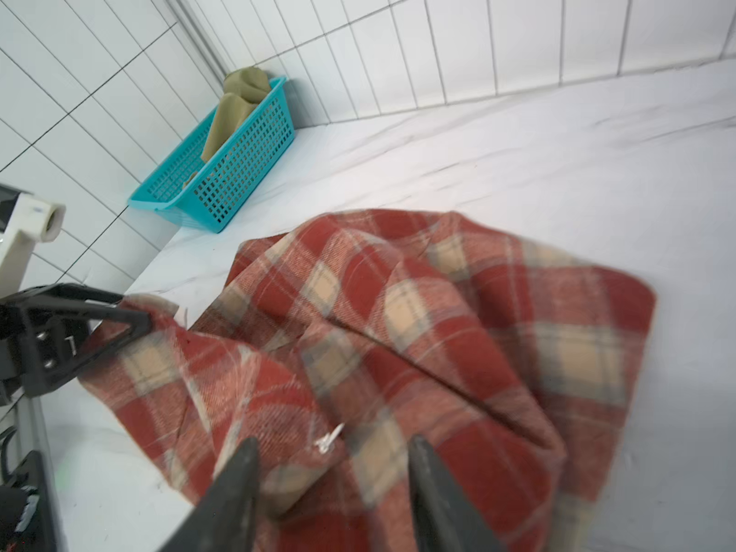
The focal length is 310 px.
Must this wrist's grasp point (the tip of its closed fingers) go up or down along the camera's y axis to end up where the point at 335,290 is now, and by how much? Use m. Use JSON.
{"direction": "up", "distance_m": 0.037}

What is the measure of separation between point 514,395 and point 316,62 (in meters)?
0.618

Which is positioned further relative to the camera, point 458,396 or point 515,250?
point 515,250

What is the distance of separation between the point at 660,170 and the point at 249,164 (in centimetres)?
56.5

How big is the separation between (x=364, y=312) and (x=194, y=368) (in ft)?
0.452

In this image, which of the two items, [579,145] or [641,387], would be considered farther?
[579,145]

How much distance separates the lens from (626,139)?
13.15 inches

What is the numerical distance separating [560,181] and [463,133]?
0.158m

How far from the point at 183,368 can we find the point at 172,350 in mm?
18

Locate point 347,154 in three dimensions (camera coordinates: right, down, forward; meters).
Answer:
(-0.039, -0.198, 0.540)

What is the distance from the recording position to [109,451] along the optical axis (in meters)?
0.357

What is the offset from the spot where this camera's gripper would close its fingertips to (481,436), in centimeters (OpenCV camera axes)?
(6.4, 2.2, 6.2)

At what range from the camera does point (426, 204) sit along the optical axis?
0.390 metres

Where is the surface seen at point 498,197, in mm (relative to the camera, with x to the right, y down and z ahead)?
(139, -80, 353)

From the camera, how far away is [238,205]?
1.895ft

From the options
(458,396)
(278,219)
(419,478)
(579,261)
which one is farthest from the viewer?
(278,219)

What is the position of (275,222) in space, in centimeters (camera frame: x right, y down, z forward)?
(-15.9, -8.5, 50.9)

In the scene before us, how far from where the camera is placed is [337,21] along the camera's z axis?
50.0cm

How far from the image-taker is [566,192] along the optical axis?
324 millimetres

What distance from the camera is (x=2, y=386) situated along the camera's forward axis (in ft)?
0.599

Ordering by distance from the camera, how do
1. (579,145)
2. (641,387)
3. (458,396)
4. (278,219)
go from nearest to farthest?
1. (458,396)
2. (641,387)
3. (579,145)
4. (278,219)

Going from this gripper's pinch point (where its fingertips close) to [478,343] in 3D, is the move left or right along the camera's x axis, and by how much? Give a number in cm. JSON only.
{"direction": "right", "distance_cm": 7.6}

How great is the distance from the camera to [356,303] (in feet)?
0.873

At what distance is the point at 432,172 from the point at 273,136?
35.8cm

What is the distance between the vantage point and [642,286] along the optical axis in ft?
0.791

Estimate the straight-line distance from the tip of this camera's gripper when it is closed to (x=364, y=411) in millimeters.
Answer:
108
